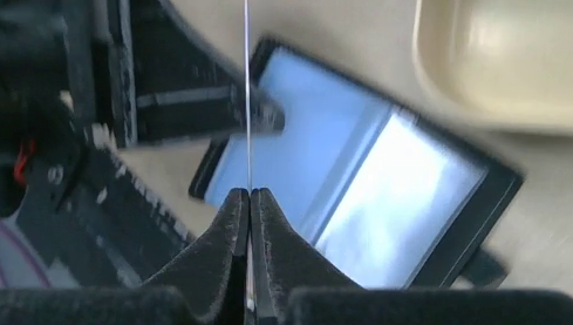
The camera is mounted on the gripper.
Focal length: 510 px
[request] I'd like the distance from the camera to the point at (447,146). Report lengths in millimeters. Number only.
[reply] 265
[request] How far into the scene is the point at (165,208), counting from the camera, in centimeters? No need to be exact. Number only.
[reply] 37
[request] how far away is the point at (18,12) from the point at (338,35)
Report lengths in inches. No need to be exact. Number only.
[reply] 7
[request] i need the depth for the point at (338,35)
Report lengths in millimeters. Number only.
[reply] 299
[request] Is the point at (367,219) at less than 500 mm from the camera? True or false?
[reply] True
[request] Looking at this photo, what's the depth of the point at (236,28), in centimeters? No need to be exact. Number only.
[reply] 34
